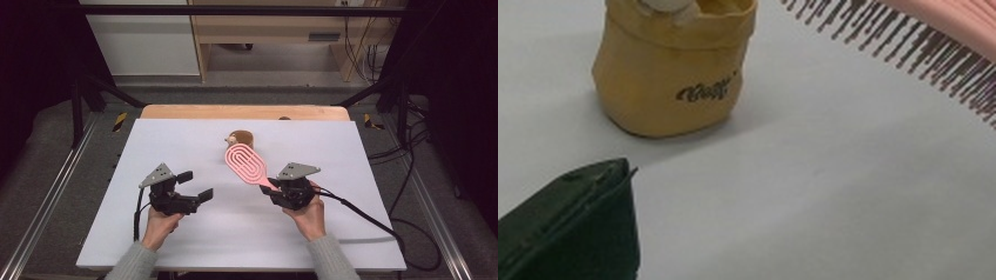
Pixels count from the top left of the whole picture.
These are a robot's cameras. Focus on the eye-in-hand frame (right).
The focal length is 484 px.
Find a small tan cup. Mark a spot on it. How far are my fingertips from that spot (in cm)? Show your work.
Where the fingertips would meet: at (857, 178), depth ≈ 11.4 cm
Small tan cup: at (670, 49), depth ≈ 24.0 cm
Ahead = object depth − fingertip depth = 24.0 − 11.4 = 12.6 cm
Right of the fingertips ≈ -8.2 cm
Down from the fingertips ≈ -5.6 cm
Straight-line distance = √(ahead² + right² + down²) = √(12.6² + (-8.2)² + (-5.6)²) = 16.0 cm
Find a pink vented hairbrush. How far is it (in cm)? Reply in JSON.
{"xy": [923, 3], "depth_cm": 15.8}
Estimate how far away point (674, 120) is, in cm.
26.5
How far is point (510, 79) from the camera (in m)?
0.277
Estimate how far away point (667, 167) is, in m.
0.261
